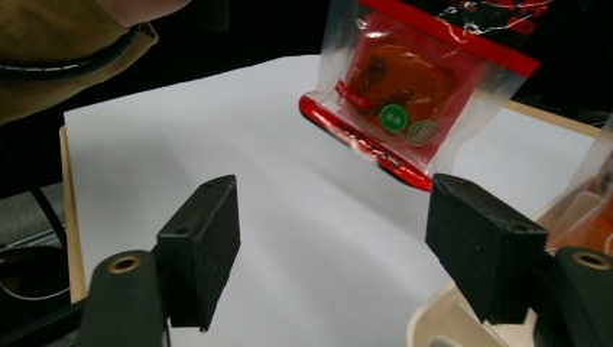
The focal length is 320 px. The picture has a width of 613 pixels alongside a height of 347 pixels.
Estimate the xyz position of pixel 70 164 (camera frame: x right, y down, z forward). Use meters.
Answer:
(-0.282, -0.011, 0.372)

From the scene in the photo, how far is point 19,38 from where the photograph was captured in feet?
0.72

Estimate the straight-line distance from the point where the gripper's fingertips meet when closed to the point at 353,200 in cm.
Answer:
18.5

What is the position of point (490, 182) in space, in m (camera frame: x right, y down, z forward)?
(0.180, 0.009, 0.304)

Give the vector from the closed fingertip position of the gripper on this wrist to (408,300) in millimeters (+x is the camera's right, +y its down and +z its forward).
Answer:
(60, 79, 99)

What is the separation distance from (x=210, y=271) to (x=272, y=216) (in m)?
0.21

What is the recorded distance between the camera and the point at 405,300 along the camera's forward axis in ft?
0.69

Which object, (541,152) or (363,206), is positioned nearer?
(363,206)

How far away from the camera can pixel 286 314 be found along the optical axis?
0.684ft

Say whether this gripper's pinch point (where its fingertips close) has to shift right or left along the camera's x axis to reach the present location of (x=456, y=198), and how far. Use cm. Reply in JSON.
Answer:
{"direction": "right", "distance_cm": 3.2}

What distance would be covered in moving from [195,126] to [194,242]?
386 mm

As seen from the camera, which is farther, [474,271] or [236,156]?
[236,156]

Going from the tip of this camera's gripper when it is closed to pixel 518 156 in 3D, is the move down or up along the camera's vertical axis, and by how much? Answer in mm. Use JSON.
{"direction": "up", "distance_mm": 24}

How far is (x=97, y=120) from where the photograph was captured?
0.45 meters

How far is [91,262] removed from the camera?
252 mm

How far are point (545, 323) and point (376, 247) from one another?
18.6 cm

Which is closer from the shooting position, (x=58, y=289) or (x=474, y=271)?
(x=474, y=271)

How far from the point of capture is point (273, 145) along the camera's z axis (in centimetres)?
37.7

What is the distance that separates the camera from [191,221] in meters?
0.07

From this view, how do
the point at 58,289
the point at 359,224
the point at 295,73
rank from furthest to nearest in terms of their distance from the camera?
the point at 295,73
the point at 58,289
the point at 359,224

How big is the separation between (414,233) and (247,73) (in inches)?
17.51

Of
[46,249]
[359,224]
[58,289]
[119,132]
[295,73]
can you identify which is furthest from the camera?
[295,73]

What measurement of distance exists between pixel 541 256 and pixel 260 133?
1.166 feet

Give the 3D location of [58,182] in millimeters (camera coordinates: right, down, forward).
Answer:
(-1097, 42, 1382)

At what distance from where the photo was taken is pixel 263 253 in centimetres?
24.9

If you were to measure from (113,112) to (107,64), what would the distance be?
23.9 cm

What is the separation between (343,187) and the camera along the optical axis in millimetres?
309
